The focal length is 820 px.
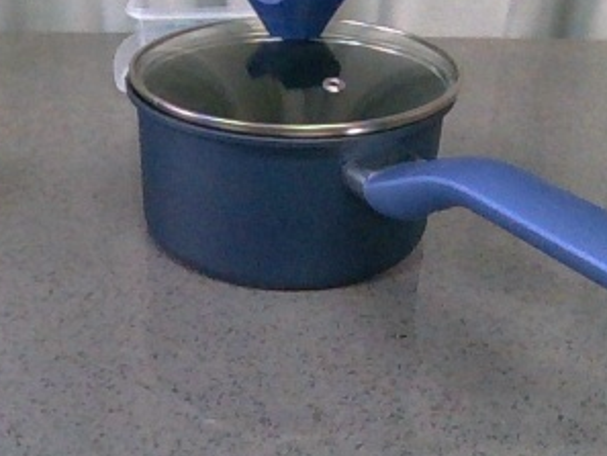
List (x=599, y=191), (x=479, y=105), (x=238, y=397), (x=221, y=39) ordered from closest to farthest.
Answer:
(x=238, y=397) → (x=221, y=39) → (x=599, y=191) → (x=479, y=105)

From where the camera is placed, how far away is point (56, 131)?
56.3 centimetres

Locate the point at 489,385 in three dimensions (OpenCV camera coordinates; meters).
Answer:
(0.078, 0.066, 0.348)

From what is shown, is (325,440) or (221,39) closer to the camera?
(325,440)

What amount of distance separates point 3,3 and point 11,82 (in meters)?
0.165

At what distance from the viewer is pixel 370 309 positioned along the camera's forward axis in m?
0.392

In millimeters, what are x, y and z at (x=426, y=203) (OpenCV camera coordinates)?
(48, -10, 327)

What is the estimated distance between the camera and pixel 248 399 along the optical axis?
13.01 inches

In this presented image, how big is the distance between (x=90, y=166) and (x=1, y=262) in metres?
0.120

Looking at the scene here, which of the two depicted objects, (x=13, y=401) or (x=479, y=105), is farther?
(x=479, y=105)

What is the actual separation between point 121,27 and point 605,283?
632mm

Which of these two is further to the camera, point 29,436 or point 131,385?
point 131,385

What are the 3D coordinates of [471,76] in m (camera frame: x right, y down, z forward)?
(0.139, -0.127, 0.701)

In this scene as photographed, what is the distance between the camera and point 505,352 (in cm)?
36.7

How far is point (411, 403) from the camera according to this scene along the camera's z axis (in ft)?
1.098

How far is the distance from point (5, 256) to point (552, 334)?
0.900 ft

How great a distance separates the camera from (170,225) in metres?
0.408

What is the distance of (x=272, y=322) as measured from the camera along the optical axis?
37.9cm

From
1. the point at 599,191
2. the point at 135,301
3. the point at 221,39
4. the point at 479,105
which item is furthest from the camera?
the point at 479,105

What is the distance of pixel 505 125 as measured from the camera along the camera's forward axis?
609mm

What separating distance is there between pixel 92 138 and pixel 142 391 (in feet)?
0.901

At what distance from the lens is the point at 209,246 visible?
0.395m

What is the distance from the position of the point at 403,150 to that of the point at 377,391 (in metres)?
0.109
